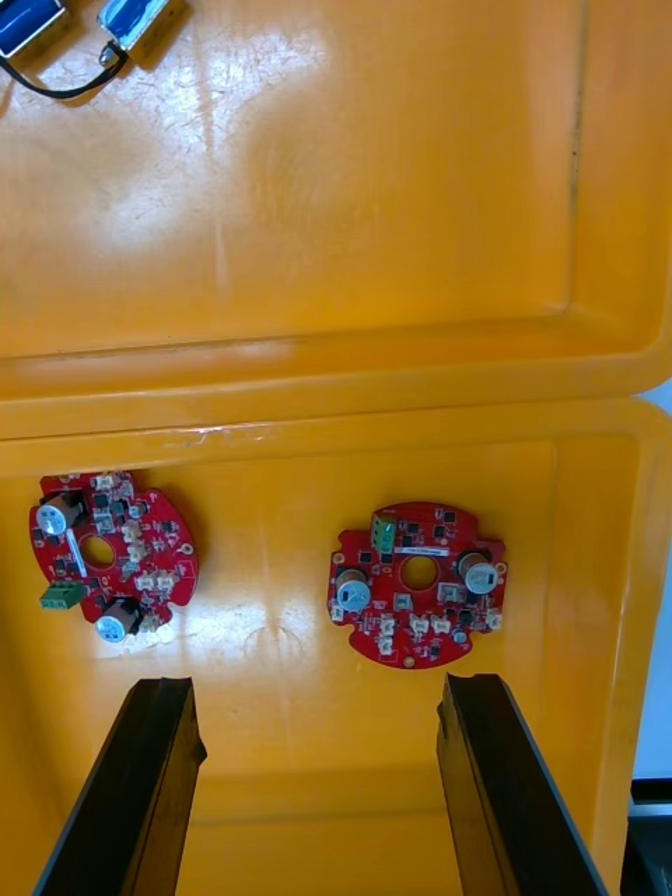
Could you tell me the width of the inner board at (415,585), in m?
0.090 meters

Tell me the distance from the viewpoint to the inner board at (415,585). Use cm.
28.6 centimeters

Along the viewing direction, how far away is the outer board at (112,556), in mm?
282 millimeters

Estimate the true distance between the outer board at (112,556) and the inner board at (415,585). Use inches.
6.2 inches

